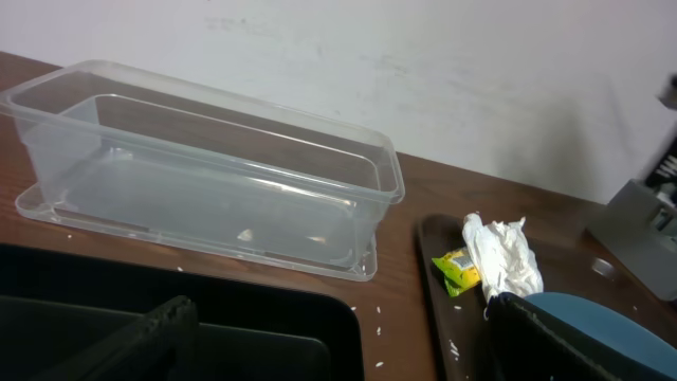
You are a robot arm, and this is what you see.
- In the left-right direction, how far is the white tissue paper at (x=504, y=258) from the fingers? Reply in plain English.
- To be in line with the white tissue paper, the fingertips should slide 17.1 centimeters to the right.
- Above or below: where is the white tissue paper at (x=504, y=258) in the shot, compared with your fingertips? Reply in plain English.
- The white tissue paper at (x=504, y=258) appears above the fingertips in the shot.
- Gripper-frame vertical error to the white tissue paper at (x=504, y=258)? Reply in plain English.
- For the arm to point straight at the white tissue paper at (x=504, y=258), its up/down shift in gripper coordinates is 14.8 centimeters down.
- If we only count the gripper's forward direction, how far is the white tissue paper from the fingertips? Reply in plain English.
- The approach depth from the fingertips to the white tissue paper is about 22.0 centimeters.
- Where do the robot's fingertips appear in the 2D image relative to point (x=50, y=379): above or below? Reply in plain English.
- The robot's fingertips appear above point (x=50, y=379) in the 2D image.
